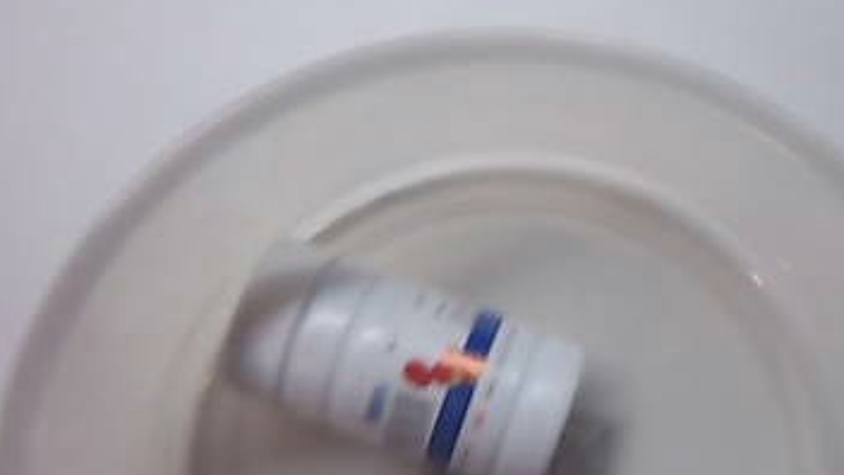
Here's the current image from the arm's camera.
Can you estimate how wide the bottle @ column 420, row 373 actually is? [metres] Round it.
0.03 m

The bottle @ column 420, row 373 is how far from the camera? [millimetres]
194 mm

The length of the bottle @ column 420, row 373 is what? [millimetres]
62 mm

